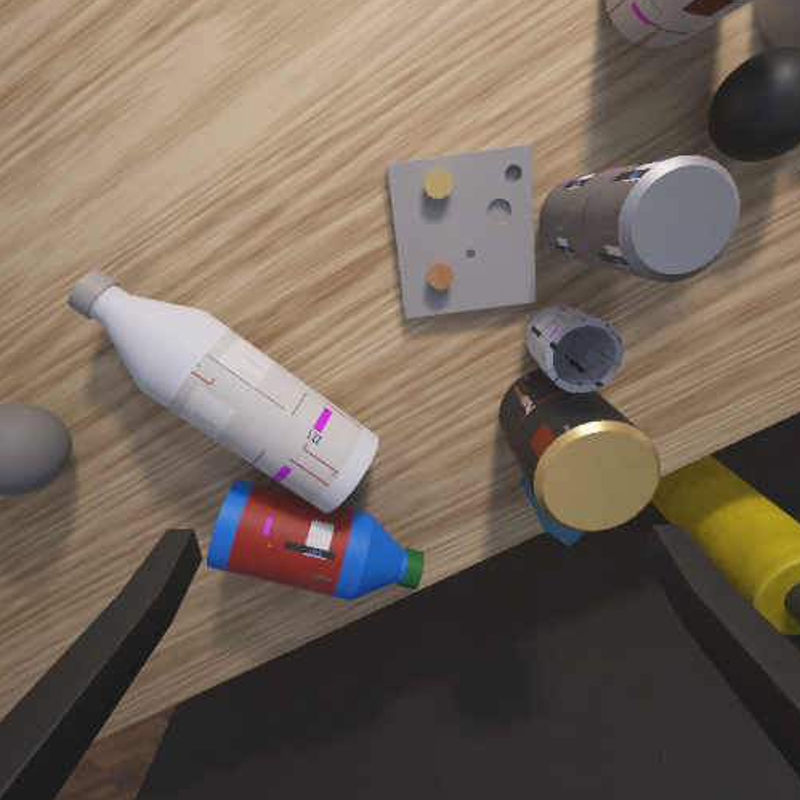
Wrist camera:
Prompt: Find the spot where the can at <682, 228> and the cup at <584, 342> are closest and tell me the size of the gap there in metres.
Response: 0.03

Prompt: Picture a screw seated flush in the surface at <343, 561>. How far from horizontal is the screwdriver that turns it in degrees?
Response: 63

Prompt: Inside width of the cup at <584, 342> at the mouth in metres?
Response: 0.04

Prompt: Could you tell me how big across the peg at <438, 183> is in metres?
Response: 0.02

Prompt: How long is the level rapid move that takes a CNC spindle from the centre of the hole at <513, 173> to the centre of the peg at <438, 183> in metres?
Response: 0.05

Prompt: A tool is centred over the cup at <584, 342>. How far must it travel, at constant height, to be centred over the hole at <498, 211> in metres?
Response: 0.10

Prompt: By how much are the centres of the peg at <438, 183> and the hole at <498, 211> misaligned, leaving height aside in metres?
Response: 0.04

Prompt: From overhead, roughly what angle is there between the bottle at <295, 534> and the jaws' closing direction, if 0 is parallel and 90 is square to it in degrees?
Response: 19

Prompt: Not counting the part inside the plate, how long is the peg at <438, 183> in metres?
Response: 0.01

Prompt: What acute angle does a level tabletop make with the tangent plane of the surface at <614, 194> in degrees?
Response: 90

